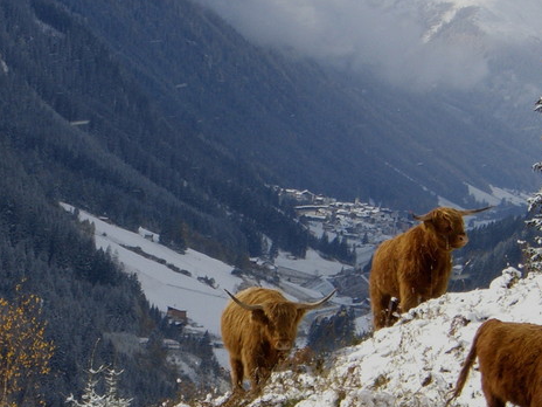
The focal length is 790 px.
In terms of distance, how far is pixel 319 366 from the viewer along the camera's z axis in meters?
12.0

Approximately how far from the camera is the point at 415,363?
10401mm

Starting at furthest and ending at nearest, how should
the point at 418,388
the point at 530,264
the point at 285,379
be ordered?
the point at 530,264 → the point at 285,379 → the point at 418,388

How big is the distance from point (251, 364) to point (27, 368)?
19.6 metres

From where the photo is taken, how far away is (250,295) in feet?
48.3

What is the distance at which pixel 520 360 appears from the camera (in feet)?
25.0

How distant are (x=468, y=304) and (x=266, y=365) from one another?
3.53 m

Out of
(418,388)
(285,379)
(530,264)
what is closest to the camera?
(418,388)

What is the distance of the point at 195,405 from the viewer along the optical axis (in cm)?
1305

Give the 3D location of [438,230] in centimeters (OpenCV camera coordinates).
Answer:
(279, 46, 1304)

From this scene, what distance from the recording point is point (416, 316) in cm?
1235

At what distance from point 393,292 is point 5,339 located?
62.8 ft

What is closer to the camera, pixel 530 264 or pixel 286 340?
pixel 286 340

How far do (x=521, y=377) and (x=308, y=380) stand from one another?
4579 millimetres

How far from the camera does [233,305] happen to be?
14719 mm

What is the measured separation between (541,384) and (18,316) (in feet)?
84.1

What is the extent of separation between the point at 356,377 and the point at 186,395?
13.9 feet

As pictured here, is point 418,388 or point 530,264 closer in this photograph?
point 418,388

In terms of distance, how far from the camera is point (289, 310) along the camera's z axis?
13.1 meters

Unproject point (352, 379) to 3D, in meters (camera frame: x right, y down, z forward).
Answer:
(1.11, 2.37, 10.76)

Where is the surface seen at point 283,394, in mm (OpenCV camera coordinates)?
(191, 2741, 11552)

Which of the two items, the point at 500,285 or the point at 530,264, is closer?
the point at 500,285

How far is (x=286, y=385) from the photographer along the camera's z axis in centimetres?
1176
